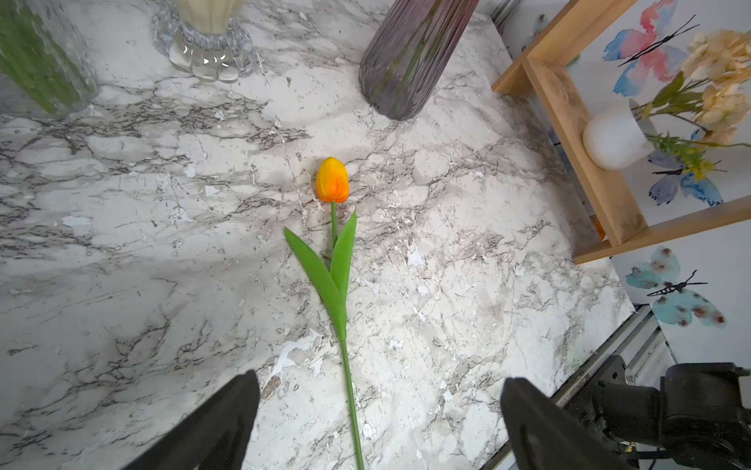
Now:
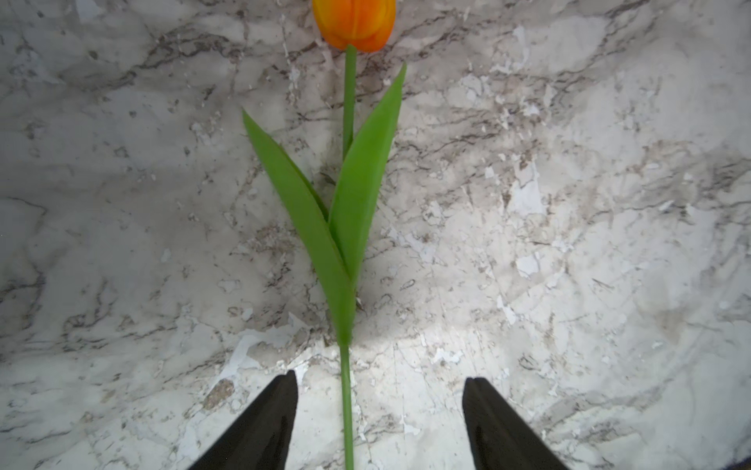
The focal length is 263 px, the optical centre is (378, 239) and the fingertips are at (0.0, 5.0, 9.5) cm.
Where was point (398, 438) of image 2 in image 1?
[379, 401]
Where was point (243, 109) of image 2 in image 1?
[284, 228]
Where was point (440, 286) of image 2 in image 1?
[385, 304]
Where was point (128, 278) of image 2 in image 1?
[219, 317]
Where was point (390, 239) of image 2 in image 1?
[356, 283]
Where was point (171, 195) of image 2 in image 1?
[246, 270]
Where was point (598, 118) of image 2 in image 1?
[435, 222]
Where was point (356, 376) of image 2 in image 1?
[350, 363]
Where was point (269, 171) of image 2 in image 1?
[297, 255]
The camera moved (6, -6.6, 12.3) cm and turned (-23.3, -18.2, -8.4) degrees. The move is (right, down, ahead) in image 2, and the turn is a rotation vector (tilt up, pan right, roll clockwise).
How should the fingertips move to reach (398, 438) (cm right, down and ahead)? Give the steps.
Same point in image 1: (379, 401)
Lens distortion: small
With the camera's turn undone = (379, 401) rotated by (23.3, 18.2, 8.4) degrees = (446, 285)
Parallax in y = 285 − 438 = -153 px
Pixels from centre = 285 − 239 = 46 px
Depth = (focal length × move down − pixels from centre × move ahead) ÷ parallax = (263 × (-6.6) − 46 × 12.3) ÷ (-153) = (-1735.8 − 565.8) ÷ (-153) = -2301.6 ÷ (-153) = 15.0 cm
Right of the camera ≈ 1.1 cm
Down from the camera ≈ 10.6 cm
Offset = (right, down, depth) − fingertips = (1.1, 10.6, 15.0) − (0.0, 5.0, 9.5) = (1.1, 5.6, 5.5) cm
If I closed now, would that point be between the fingertips? no
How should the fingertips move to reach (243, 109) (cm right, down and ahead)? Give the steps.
Same point in image 1: (284, 228)
Lens distortion: small
With the camera's turn undone = (284, 228) rotated by (23.3, 18.2, 8.4) degrees = (378, 108)
Parallax in x = 378 − 243 = 135 px
Pixels from centre = 378 − 378 = 0 px
Depth = (focal length × move right − pixels from centre × move ahead) ÷ parallax = (263 × 6 − 0 × 12.3) ÷ 135 = (1578 − 0) ÷ 135 = 1578 ÷ 135 = 11.7 cm
Right of the camera ≈ -6.0 cm
Down from the camera ≈ -5.4 cm
Offset = (right, down, depth) − fingertips = (-6.0, -5.4, 11.7) − (0.0, 5.0, 9.5) = (-6.0, -10.4, 2.2) cm
If I closed now, would that point be between the fingertips? no
